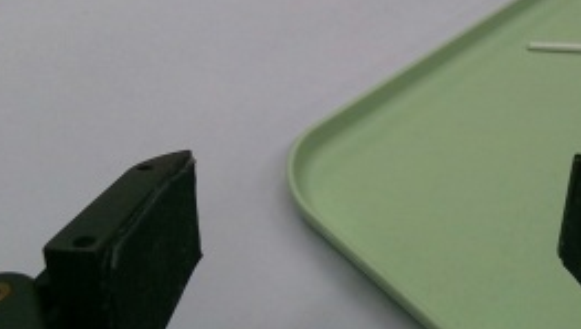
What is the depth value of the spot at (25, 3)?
0.315m.
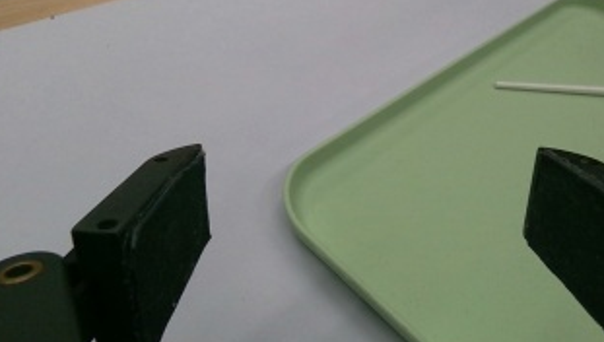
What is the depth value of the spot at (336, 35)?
0.319m.
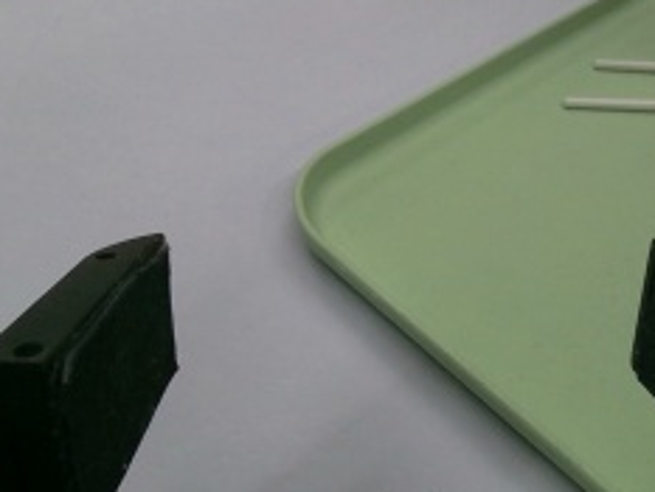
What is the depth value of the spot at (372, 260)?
0.210m.
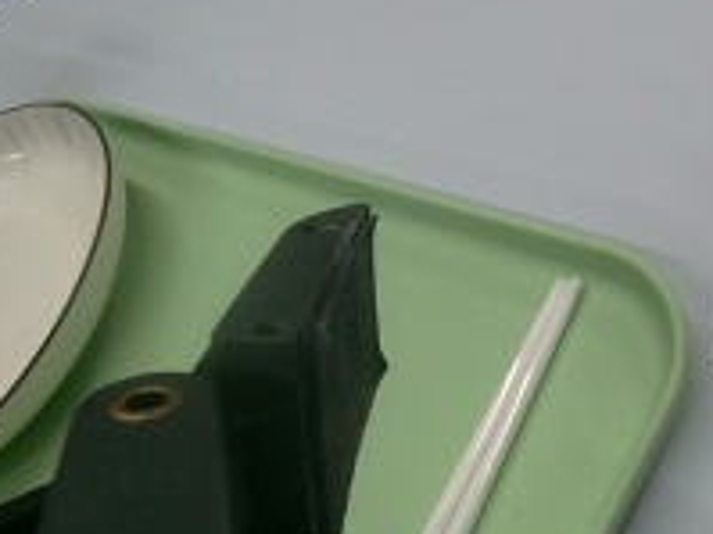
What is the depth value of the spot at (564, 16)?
0.269m.
